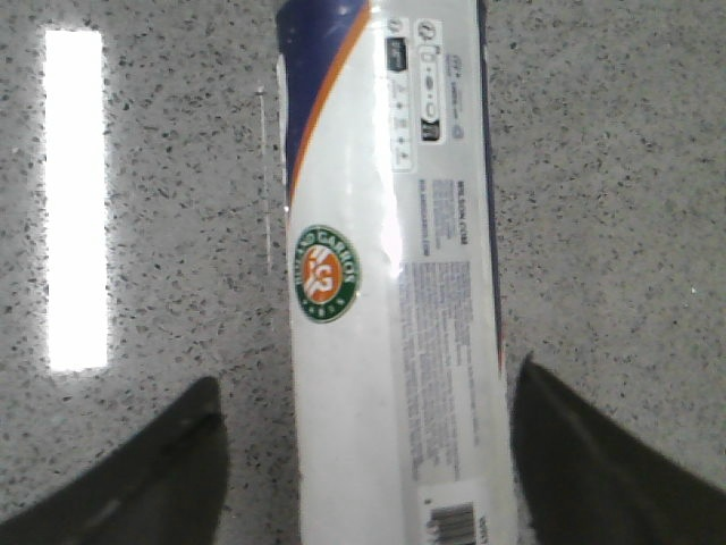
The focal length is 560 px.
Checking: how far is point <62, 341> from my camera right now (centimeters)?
Its depth is about 20.4 centimeters.
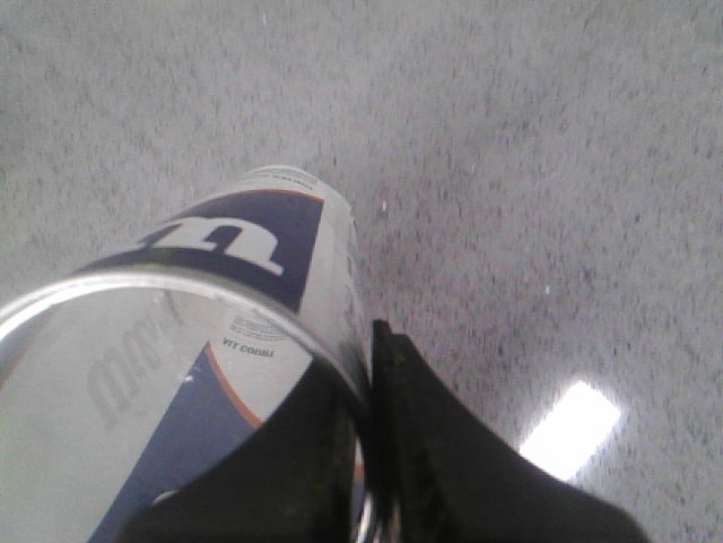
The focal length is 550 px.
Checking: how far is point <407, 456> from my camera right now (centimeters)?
Its depth is about 7.9 centimeters.
